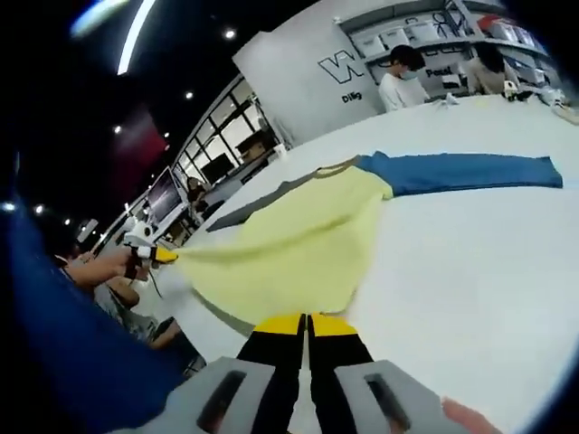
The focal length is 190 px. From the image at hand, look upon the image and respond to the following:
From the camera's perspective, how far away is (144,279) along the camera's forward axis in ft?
1.129

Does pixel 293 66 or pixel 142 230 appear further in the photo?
pixel 293 66

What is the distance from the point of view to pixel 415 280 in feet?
0.471

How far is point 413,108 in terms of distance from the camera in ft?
2.336

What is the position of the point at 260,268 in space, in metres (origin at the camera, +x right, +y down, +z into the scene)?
(-0.059, 0.061, 0.268)

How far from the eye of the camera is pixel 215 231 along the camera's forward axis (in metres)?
0.629

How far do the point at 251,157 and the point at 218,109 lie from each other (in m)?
2.347

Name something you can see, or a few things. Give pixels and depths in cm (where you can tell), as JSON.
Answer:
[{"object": "garment", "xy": [298, 244], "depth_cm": 27.6}, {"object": "grey sleeve", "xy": [258, 203]}, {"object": "bench", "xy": [470, 271]}]

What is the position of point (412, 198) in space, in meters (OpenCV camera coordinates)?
(0.156, -0.039, 0.232)

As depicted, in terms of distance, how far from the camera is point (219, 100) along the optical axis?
3363mm

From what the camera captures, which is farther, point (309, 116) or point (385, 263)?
point (309, 116)

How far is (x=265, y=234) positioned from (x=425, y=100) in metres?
1.535

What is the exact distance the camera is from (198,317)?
0.264 m

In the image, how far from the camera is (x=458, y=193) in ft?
0.603

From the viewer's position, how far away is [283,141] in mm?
2782

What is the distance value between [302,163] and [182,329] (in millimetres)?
696

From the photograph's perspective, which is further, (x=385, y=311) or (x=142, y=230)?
(x=142, y=230)

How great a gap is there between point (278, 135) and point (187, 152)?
389.9cm
